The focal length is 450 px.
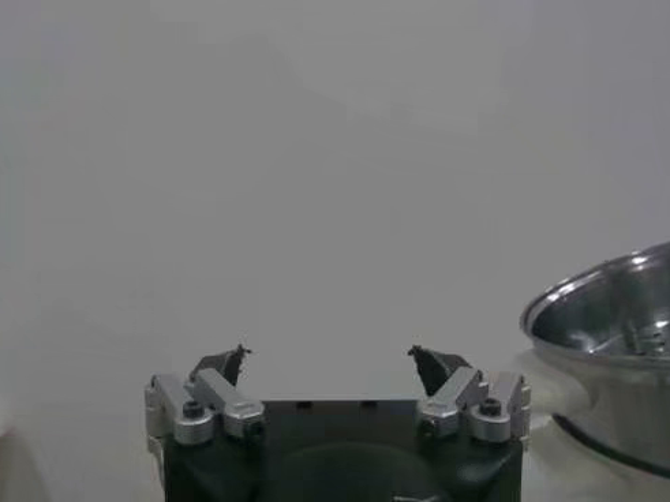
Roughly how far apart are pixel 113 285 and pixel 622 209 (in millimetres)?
722

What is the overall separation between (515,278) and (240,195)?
0.40 m

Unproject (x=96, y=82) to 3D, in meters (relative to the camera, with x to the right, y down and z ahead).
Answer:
(-0.320, -0.225, 0.577)

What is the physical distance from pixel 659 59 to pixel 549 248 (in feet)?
0.95

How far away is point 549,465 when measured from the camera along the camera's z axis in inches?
13.46

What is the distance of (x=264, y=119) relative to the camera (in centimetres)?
60.2

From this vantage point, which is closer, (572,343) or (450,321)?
(572,343)

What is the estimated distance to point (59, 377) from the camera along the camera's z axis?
59.3 cm

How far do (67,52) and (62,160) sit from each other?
0.468ft

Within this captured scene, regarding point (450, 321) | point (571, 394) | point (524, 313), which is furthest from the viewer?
point (450, 321)

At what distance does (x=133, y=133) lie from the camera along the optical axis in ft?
1.92

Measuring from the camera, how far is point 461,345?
65.4cm

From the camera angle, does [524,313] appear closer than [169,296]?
Yes

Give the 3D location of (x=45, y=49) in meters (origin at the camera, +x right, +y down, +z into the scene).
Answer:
(-0.385, -0.268, 0.568)

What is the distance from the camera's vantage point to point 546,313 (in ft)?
1.38

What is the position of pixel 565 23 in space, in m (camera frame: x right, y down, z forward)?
(0.307, -0.304, 0.618)

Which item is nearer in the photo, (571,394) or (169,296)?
(571,394)

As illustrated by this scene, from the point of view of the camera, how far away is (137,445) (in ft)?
2.00

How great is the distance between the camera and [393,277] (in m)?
0.64

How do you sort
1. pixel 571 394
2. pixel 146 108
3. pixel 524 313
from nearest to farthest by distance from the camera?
1. pixel 571 394
2. pixel 524 313
3. pixel 146 108

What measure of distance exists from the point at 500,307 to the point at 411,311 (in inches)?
5.08

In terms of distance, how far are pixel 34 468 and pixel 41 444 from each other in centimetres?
3.7

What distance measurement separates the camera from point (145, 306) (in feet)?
1.97
